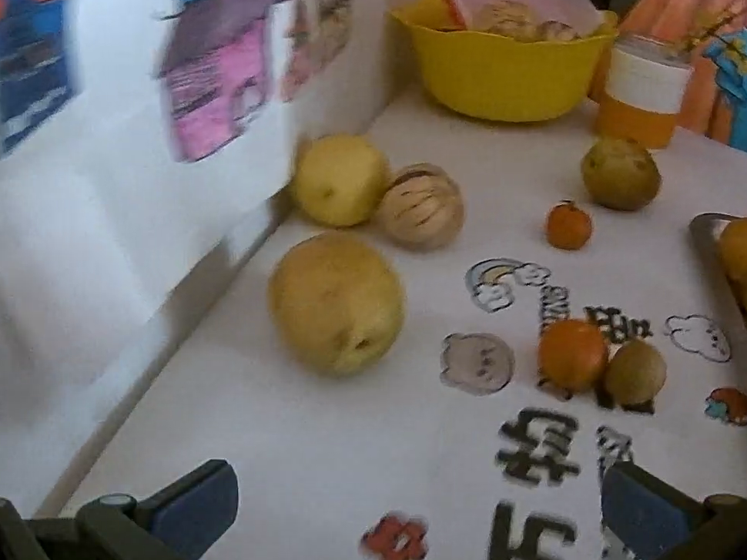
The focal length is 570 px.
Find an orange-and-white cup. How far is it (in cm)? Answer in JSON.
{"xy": [643, 94], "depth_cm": 46.1}
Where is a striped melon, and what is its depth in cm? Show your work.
Pixel: (420, 207)
Endpoints: (404, 247), (443, 169)
Span in pixels = sqrt((443 - 404)**2 + (247 - 169)**2) = 87 px
Physical span ~ 4.8 cm
Depth = focal length * physical span / span in pixels = 570 * 4.8 / 87 = 31.4 cm
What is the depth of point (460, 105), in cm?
48.8
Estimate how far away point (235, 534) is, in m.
0.175
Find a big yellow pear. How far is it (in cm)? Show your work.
Pixel: (336, 303)
Endpoints: (288, 252), (384, 355)
Span in pixels = sqrt((384 - 288)**2 + (355 - 252)**2) = 141 px
Physical span ~ 5.7 cm
Depth = focal length * physical span / span in pixels = 570 * 5.7 / 141 = 23.0 cm
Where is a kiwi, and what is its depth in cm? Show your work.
Pixel: (635, 373)
Endpoints: (615, 405), (654, 346)
Span in pixels = sqrt((654 - 615)**2 + (405 - 346)**2) = 71 px
Physical span ~ 3.1 cm
Depth = focal length * physical span / span in pixels = 570 * 3.1 / 71 = 24.9 cm
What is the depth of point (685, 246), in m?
0.364
